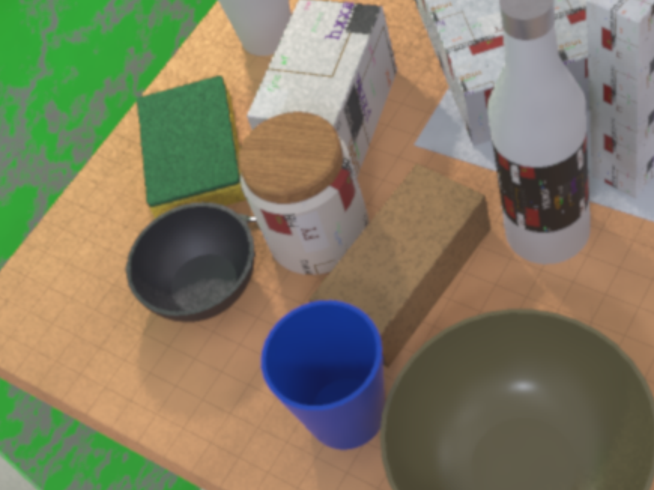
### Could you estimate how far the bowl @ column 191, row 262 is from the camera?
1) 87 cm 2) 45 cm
1) 87 cm

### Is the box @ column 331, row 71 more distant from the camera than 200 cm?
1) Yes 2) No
2) No

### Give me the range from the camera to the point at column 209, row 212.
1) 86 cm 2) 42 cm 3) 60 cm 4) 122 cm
1) 86 cm

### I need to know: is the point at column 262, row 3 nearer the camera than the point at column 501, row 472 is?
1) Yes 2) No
2) No

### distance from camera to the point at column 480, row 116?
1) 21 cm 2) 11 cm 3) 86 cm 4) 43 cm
3) 86 cm

